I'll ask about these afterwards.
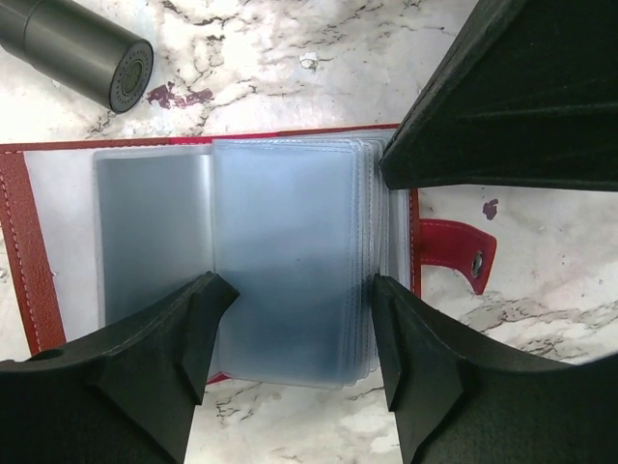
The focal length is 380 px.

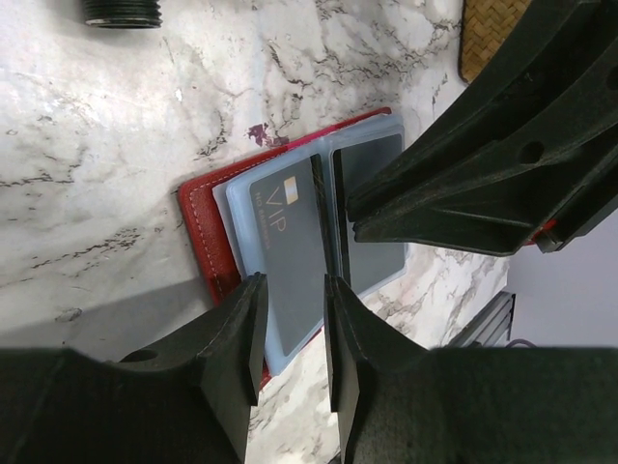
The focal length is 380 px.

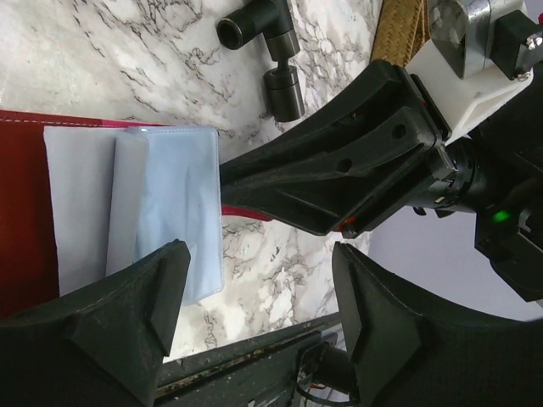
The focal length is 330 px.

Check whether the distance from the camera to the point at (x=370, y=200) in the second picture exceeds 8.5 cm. yes
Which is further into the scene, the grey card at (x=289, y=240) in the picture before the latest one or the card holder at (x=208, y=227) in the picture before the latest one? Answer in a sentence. It's the grey card.
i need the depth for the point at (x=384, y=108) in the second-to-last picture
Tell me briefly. Looks like 24.1 cm.
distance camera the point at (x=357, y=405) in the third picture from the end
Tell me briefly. Estimated at 18.3 cm.
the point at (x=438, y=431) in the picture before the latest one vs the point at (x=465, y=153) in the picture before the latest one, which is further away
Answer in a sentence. The point at (x=465, y=153) in the picture before the latest one is further.
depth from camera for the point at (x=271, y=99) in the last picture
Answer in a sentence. Its depth is about 28.0 cm.
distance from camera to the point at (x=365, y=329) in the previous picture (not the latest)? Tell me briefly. 9.1 cm, roughly.
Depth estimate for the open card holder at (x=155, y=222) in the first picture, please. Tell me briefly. Somewhere near 13.3 cm.
